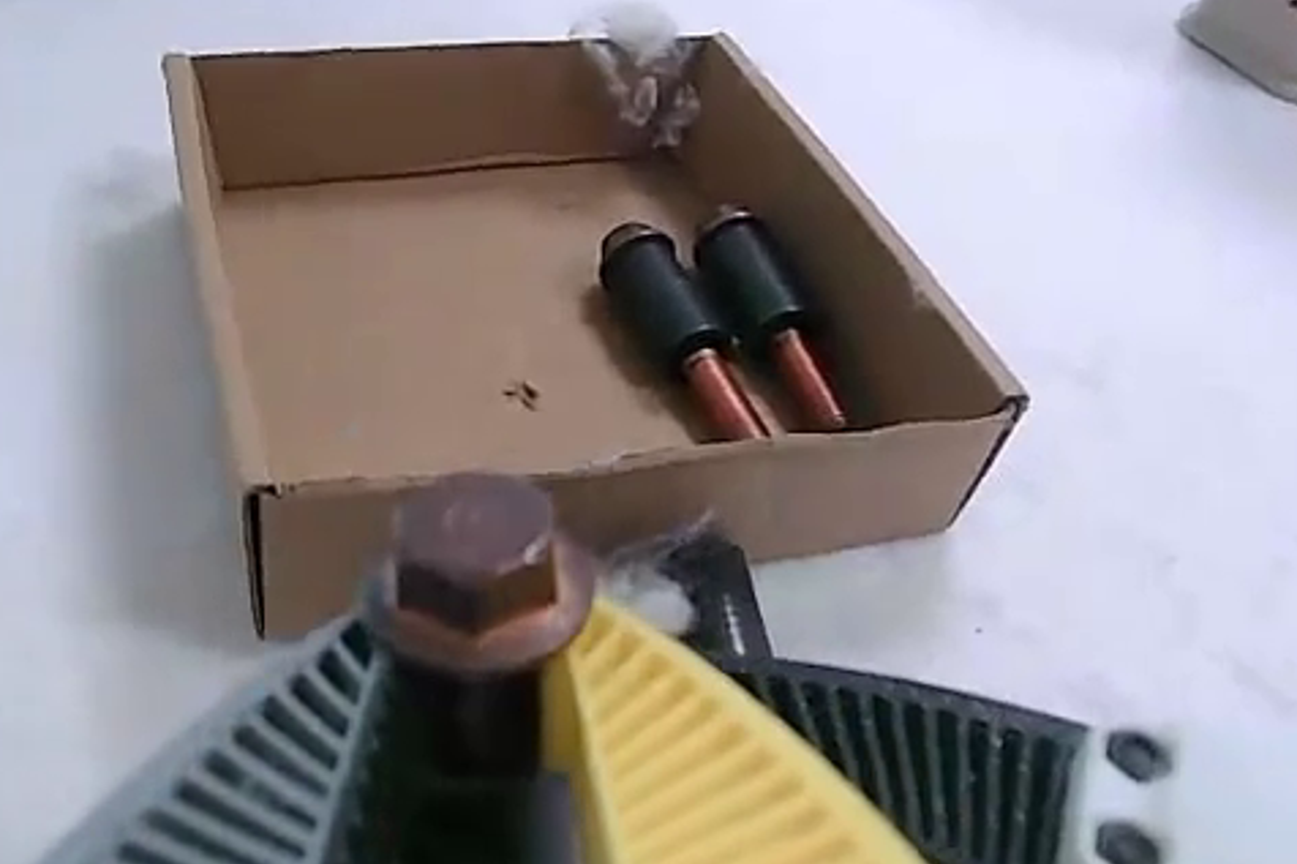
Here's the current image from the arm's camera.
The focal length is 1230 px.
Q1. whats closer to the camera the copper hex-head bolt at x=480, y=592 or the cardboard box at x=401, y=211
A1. the copper hex-head bolt

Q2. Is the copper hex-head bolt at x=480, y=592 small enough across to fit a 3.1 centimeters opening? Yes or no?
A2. yes

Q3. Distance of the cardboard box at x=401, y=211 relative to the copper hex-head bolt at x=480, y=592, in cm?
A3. ~27.9 centimeters

